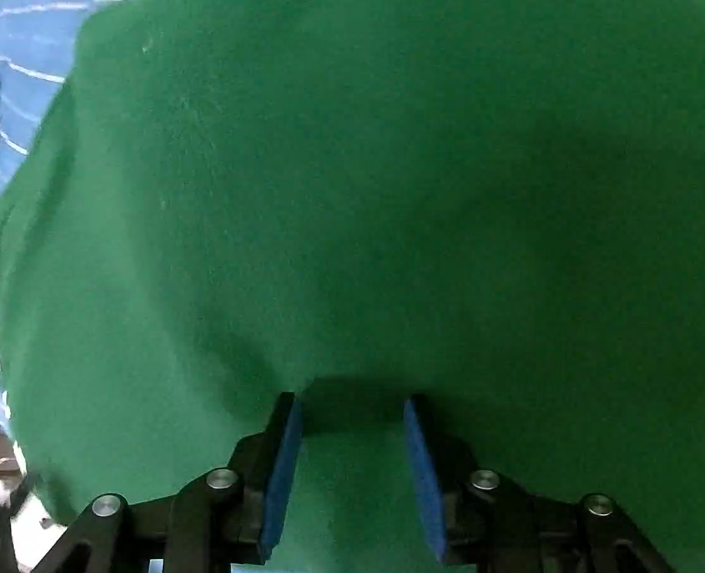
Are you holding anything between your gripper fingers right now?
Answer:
No, there is a gap between my fingers and nothing is gripped in it.
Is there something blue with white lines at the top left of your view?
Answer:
Yes, a blue surface with thin white lines shows in the top left corner.
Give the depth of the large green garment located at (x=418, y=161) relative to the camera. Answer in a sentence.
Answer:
From where the picture was taken, the large green garment located at (x=418, y=161) is about 0.098 metres away.
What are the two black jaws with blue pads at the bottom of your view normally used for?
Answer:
They are gripper fingers, used for grasping and holding objects.
